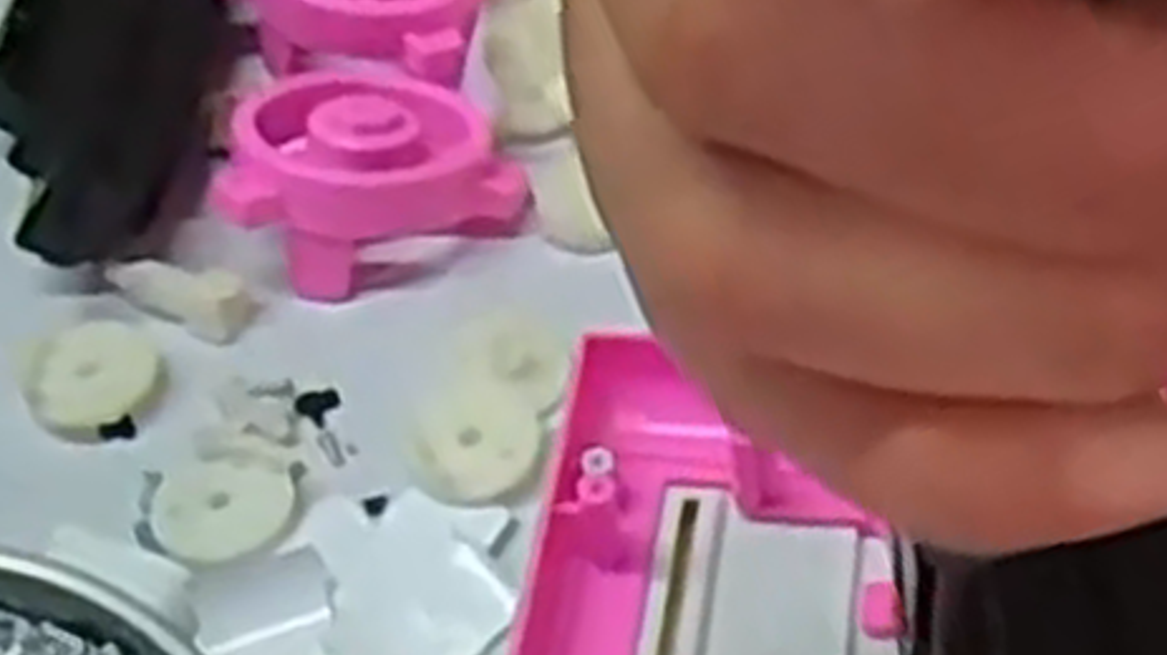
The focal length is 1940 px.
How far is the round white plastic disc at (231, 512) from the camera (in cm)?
32.8
